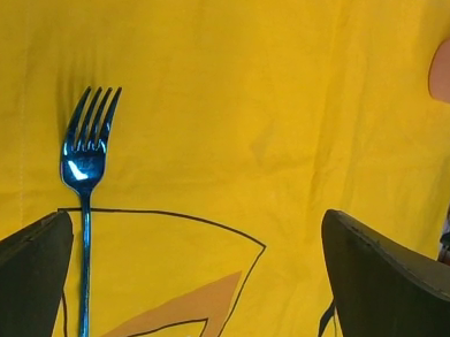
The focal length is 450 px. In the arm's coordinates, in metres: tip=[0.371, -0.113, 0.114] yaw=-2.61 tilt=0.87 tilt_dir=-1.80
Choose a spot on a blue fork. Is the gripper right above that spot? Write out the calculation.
Blue fork: at (85, 142)
Spot straight below the gripper: (76, 164)
Offset right in the picture ≈ 0.005 m
Offset up in the picture ≈ 0.011 m
Picture right, in the arm's axes = (cos(yaw), sin(yaw)) = (cos(-2.61), sin(-2.61)) = (-0.862, -0.507)
Picture up, in the arm's axes = (-sin(yaw), cos(yaw)) = (0.507, -0.862)
Move = offset right × picture right + offset up × picture up = 0.005 × (-0.862, -0.507) + 0.011 × (0.507, -0.862) = (0.001, -0.012) m
Goal = tip + move = (0.371, -0.113) + (0.001, -0.012) = (0.372, -0.125) m
Length of the move = √(0.001² + (-0.012)²) = 0.012 m
Lined up (within 0.02 m)? 0.012 < 0.02, so yes
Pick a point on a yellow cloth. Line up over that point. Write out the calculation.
Yellow cloth: at (267, 25)
Spot straight below the gripper: (76, 164)
Offset right in the picture ≈ 0.129 m
Offset up in the picture ≈ 0.065 m
Picture right, in the arm's axes = (cos(yaw), sin(yaw)) = (cos(-2.61), sin(-2.61)) = (-0.862, -0.507)
Picture up, in the arm's axes = (-sin(yaw), cos(yaw)) = (0.507, -0.862)
Move = offset right × picture right + offset up × picture up = 0.129 × (-0.862, -0.507) + 0.065 × (0.507, -0.862) = (-0.078, -0.121) m
Goal = tip + move = (0.371, -0.113) + (-0.078, -0.121) = (0.293, -0.234) m
Length of the move = √((-0.078)² + (-0.121)²) = 0.144 m
Lined up before moving (within 0.02 m)? 0.144 ≥ 0.02, so no
